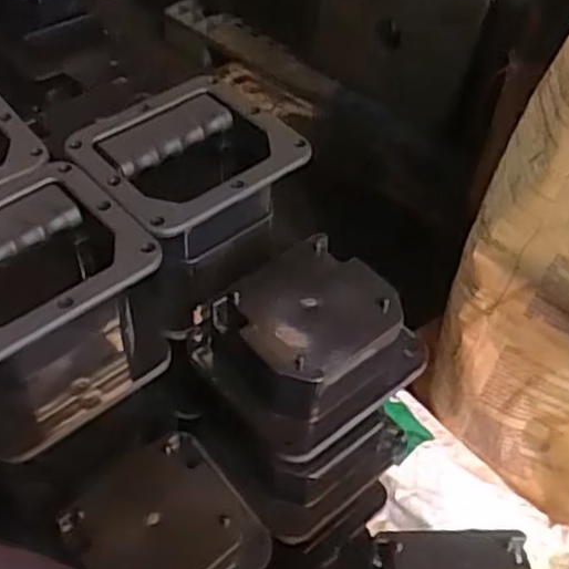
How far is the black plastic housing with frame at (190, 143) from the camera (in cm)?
57.5
